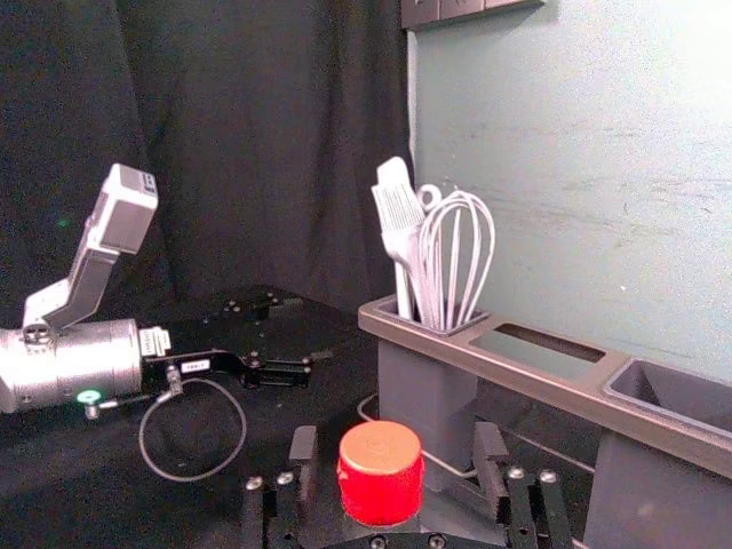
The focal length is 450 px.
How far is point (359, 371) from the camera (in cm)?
56.0
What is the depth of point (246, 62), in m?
0.75
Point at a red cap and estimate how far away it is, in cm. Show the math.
Pixel: (380, 463)
Edges: (380, 421), (380, 525)
Span in pixels = 525 − 421 = 104 px
Actual span ≈ 3.4 cm
Distance = focal length × actual span ÷ span in pixels = 450 × 3.4 ÷ 104 = 14.7 cm
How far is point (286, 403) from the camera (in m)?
0.48
